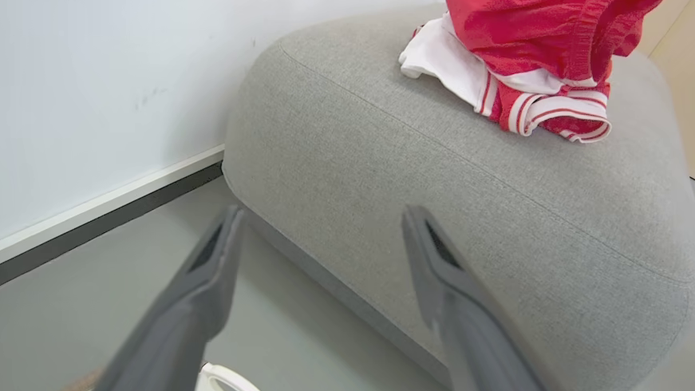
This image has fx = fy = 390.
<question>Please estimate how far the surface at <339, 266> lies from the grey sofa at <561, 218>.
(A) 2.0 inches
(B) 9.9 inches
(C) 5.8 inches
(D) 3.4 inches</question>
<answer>B</answer>
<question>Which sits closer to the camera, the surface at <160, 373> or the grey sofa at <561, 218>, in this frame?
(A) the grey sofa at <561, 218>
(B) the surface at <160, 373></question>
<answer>B</answer>
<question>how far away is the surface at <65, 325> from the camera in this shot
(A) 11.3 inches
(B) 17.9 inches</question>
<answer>B</answer>
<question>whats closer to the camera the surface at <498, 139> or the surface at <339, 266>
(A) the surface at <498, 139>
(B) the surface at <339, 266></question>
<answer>A</answer>
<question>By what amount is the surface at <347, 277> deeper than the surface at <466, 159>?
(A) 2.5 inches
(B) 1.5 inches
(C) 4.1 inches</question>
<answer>C</answer>
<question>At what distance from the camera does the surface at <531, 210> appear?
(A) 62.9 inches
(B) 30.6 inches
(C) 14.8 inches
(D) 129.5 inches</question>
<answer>C</answer>
